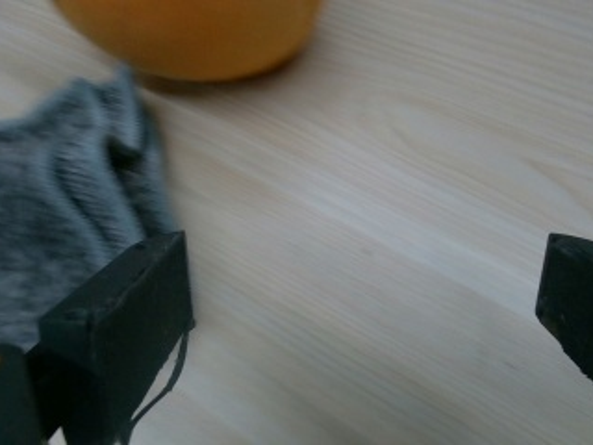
closest to lens, pixel (x=490, y=251) or pixel (x=412, y=39)	pixel (x=490, y=251)
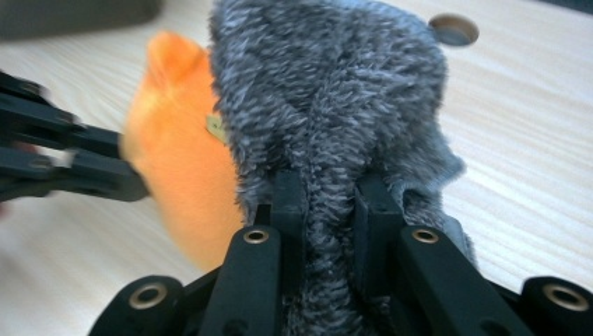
closest to lens, pixel (x=266, y=233) or pixel (x=265, y=151)	pixel (x=266, y=233)
